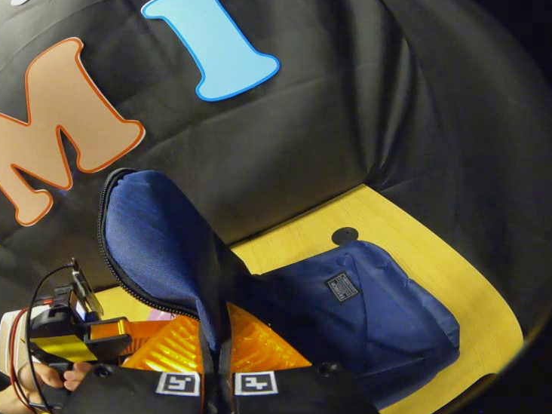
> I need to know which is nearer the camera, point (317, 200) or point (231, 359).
Point (231, 359).
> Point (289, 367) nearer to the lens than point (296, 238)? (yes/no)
yes
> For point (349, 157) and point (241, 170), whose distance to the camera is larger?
Looks like point (349, 157).
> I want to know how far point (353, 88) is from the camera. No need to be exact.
Point (353, 88) sits about 42 cm away.
